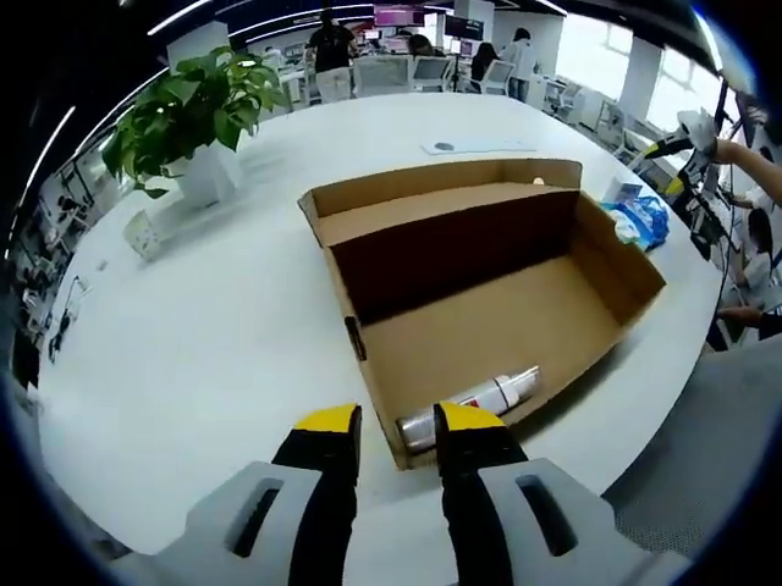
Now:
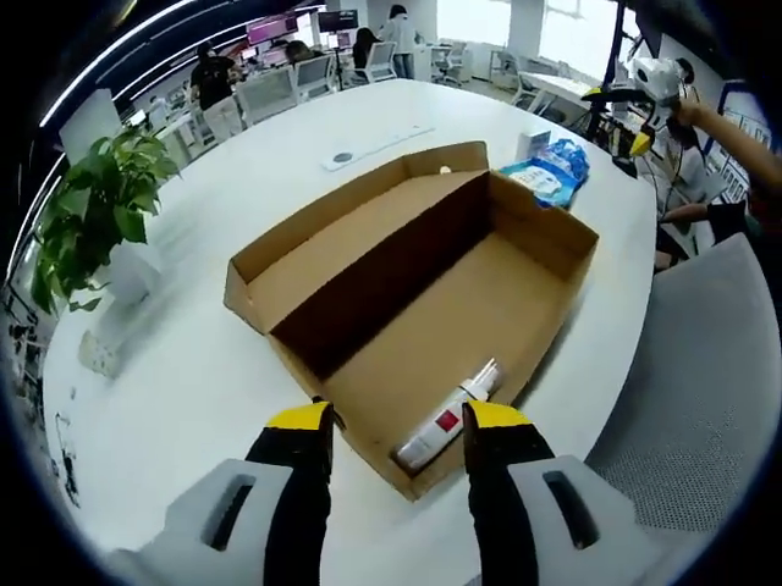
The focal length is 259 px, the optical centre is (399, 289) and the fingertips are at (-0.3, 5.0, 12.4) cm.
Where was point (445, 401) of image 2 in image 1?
[473, 389]
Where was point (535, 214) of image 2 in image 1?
[612, 246]
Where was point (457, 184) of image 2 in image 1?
[547, 190]
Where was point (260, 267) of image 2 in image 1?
[336, 209]
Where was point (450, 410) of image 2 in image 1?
[476, 400]
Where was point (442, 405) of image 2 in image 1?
[470, 392]
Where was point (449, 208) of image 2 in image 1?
[533, 213]
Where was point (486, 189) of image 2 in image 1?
[573, 207]
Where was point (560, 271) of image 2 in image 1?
[618, 312]
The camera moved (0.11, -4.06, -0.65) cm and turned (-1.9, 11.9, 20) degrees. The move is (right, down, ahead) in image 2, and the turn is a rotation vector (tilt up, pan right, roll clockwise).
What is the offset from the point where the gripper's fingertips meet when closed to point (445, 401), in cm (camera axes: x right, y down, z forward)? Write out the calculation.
Match in image 1: (473, 389)
Lens distortion: too large to triangulate
Estimated depth ≈ 19.8 cm
Right of the camera ≈ 3.8 cm
Down from the camera ≈ 9.3 cm
Offset = (right, down, depth) - fingertips = (3.8, 9.3, 19.8) - (-0.3, 5.0, 12.4) = (4.1, 4.3, 7.4) cm
Between the fingers? no
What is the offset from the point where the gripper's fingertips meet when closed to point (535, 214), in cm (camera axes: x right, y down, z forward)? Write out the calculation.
Match in image 1: (612, 246)
Lens distortion: too large to triangulate
Estimated depth ≈ 25.8 cm
Right of the camera ≈ 15.7 cm
Down from the camera ≈ -8.7 cm
Offset = (right, down, depth) - fingertips = (15.7, -8.7, 25.8) - (-0.3, 5.0, 12.4) = (16.0, -13.7, 13.4) cm
Between the fingers? no
